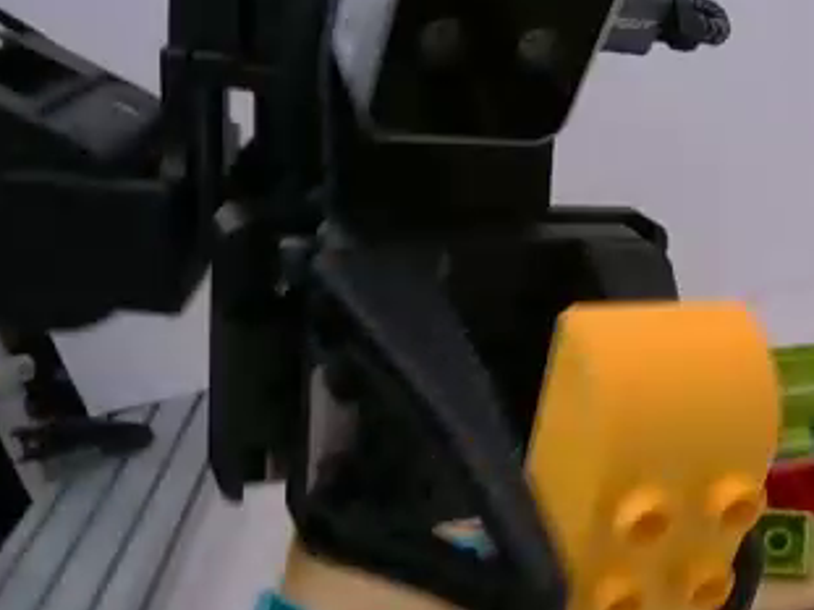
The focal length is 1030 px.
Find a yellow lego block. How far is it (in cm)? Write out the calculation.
Location: (653, 448)
Opposite edges: (527, 468), (765, 468)
Size in the image = 765 − 527 = 238 px
Real size ≈ 3.6 cm
Distance = focal length × real size ÷ size in the image = 1030 × 3.6 ÷ 238 = 15.6 cm
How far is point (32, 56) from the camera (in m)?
0.269
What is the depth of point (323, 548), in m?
0.202
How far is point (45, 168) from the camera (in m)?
0.248
